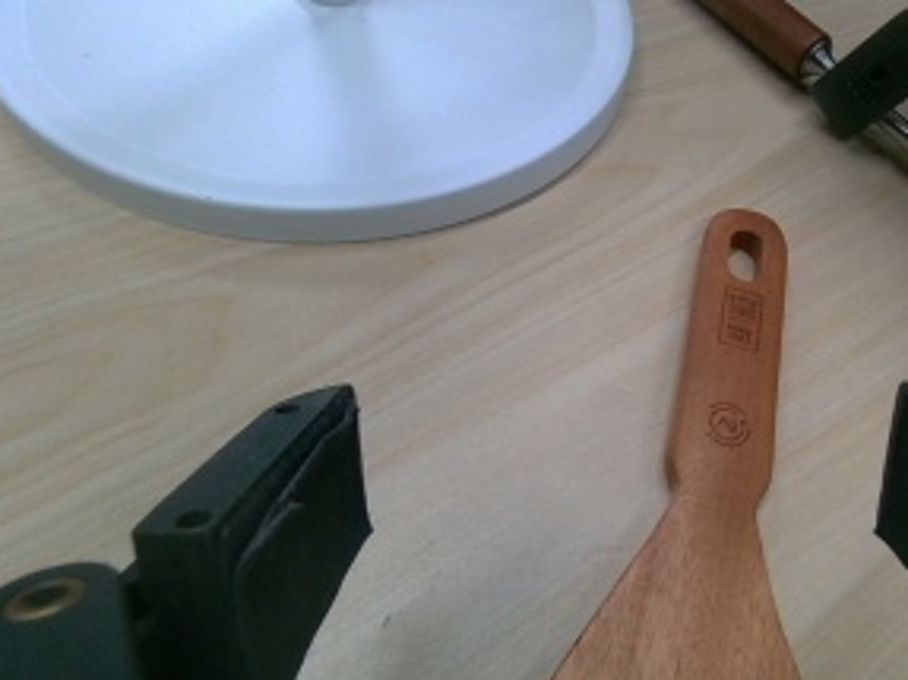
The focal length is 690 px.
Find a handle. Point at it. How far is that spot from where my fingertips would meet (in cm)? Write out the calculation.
Where the fingertips would meet: at (616, 425), depth ≈ 11.4 cm
Handle: at (722, 434), depth ≈ 16.5 cm
Forward = object depth − fingertip depth = 16.5 − 11.4 = 5.1 cm
Right of the fingertips ≈ 3.0 cm
Down from the fingertips ≈ 0.6 cm
Total distance = √(forward² + right² + down²) = √(5.1² + 3.0² + 0.6²) = 5.9 cm
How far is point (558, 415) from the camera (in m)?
0.172
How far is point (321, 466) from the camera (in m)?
0.083
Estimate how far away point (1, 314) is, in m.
0.166
